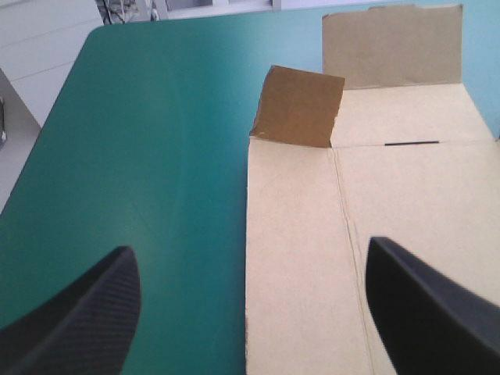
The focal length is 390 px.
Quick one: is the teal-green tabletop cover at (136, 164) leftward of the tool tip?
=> yes
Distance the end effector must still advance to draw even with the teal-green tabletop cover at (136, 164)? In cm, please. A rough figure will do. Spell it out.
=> thirty-three centimetres
